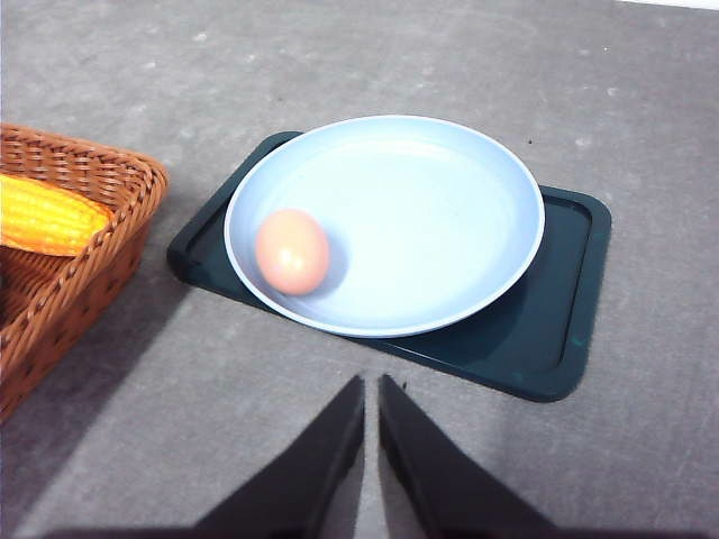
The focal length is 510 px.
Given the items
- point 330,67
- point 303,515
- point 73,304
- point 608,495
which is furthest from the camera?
point 330,67

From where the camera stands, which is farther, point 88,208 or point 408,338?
point 88,208

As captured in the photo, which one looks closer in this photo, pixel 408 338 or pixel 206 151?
pixel 408 338

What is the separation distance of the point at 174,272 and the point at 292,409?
12.8 centimetres

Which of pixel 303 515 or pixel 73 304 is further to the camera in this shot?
pixel 73 304

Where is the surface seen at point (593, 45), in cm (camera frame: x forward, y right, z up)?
(50.8, 22.3, 22.2)

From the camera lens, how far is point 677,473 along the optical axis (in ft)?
0.789

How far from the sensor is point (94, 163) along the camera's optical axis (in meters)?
0.323

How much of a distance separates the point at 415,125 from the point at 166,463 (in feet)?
0.898

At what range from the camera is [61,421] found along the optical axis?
10.57 inches

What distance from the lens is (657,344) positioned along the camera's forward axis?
28.6 centimetres

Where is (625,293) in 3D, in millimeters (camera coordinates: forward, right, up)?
(309, 155, -15)

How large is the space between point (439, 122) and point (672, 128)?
0.199 meters

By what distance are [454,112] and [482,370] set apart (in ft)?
0.841

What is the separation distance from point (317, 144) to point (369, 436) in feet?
0.979

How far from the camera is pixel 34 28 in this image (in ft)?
1.934

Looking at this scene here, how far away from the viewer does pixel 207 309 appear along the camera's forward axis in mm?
314

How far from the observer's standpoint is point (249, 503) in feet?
0.230

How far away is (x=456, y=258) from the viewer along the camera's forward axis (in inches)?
12.53

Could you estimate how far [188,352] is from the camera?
294 millimetres

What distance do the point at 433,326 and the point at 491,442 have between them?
0.064 meters

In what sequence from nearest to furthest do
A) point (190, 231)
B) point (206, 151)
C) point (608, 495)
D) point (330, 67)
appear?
1. point (608, 495)
2. point (190, 231)
3. point (206, 151)
4. point (330, 67)

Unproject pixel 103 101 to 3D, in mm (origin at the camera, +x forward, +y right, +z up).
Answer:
(476, -247, 156)
